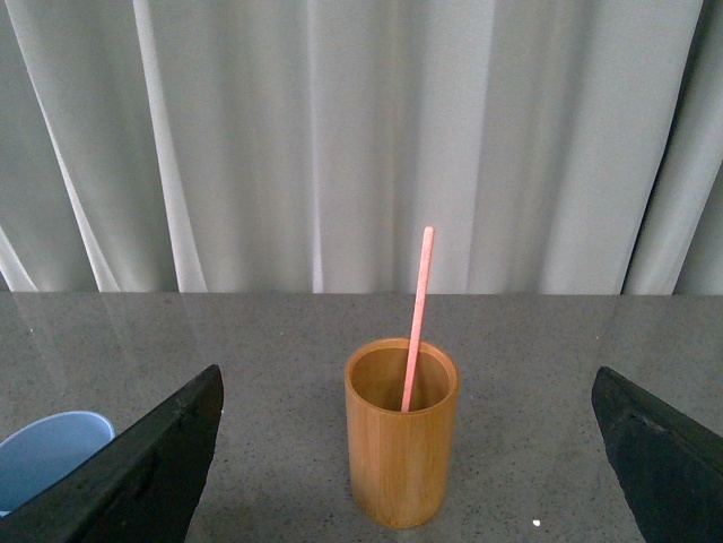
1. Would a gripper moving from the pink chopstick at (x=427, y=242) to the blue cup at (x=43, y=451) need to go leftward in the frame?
yes
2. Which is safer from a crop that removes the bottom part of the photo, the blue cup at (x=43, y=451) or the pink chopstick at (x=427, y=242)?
the pink chopstick
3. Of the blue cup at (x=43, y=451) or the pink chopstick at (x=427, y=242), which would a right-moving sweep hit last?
the pink chopstick
